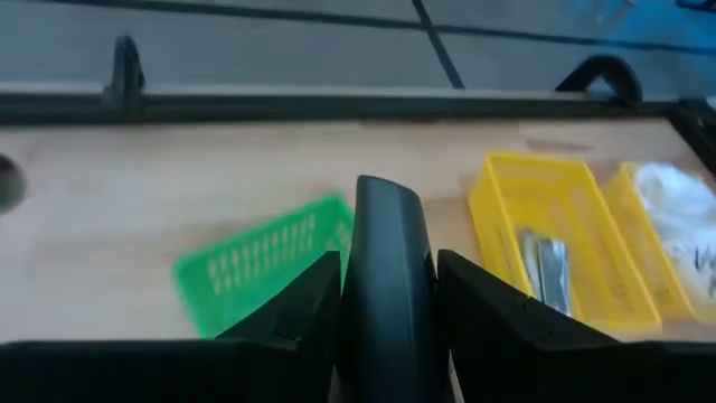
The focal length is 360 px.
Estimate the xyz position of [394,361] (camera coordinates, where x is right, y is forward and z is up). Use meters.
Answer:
(0.008, 0.082, -0.035)

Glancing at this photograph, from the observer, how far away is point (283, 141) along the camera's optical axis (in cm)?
33.4

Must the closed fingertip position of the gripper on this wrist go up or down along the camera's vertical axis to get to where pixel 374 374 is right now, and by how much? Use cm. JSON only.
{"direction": "down", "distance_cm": 1.9}

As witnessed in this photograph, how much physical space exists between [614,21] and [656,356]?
144.51 inches

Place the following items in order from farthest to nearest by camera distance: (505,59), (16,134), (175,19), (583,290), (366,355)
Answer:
1. (505,59)
2. (175,19)
3. (583,290)
4. (16,134)
5. (366,355)

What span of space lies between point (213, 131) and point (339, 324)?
0.274 meters

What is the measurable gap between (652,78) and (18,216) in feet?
10.797

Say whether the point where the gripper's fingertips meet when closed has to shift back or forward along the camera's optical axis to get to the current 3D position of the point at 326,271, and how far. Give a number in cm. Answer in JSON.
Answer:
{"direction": "back", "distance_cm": 2.1}

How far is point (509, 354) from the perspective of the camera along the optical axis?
0.064 m

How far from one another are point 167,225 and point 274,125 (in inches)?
5.17

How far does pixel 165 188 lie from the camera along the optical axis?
279mm

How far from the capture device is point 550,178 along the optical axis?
355 mm

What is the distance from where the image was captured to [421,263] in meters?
0.098

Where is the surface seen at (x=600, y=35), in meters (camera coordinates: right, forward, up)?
(1.729, 2.588, 1.227)

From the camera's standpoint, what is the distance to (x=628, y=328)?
0.271 meters

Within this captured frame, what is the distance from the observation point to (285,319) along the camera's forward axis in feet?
0.210

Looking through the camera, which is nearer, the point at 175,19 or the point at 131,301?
the point at 131,301

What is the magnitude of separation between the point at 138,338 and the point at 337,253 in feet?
0.637

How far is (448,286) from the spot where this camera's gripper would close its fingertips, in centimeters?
2.2

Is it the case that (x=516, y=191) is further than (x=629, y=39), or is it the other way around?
(x=629, y=39)

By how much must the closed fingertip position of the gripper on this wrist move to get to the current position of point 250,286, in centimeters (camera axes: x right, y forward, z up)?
(-8.7, 14.2, -3.7)

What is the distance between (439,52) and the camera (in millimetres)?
1942

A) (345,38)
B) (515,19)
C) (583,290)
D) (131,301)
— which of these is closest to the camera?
(131,301)

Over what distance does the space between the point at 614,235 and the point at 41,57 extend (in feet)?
5.676

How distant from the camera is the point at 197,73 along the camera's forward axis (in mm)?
1395

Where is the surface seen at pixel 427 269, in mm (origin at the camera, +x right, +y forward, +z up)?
(18, 99, -18)

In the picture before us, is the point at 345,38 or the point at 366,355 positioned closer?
the point at 366,355
